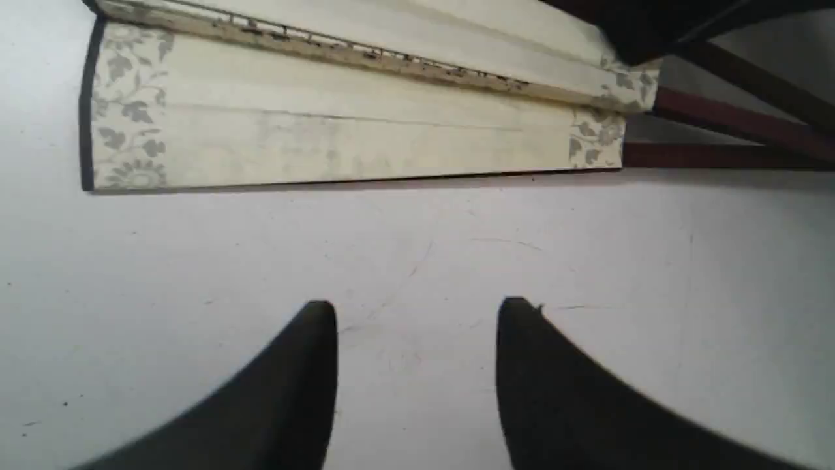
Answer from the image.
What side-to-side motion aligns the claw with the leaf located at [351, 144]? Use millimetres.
Something like 23 mm to the left.
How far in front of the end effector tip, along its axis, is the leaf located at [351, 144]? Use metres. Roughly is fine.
Approx. 0.11 m.
